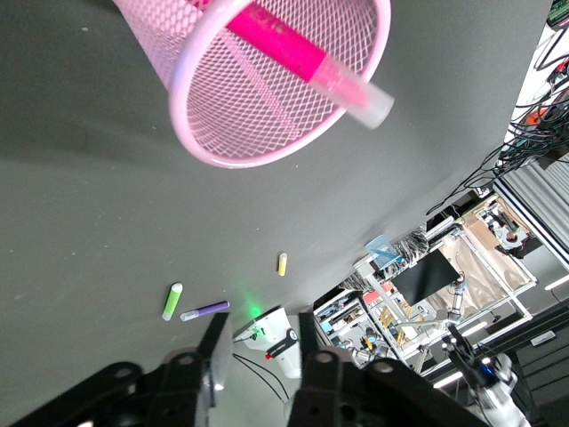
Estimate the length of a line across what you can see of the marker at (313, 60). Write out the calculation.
Physical size ≈ 1.4 cm
Opposite edges: (300, 80), (321, 50)
Apparent size = √((321 - 300)² + (80 - 50)²) = 37 px
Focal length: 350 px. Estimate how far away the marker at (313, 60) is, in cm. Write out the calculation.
Distance from the camera = focal length × physical size / apparent size = 350 × 1.4 / 37 = 13.2 cm
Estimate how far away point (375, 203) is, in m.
0.757
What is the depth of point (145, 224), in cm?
33.3
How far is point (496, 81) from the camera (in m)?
0.531
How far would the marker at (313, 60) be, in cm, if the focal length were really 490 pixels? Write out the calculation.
Distance from the camera = focal length × physical size / apparent size = 490 × 1.4 / 37 = 18.5 cm
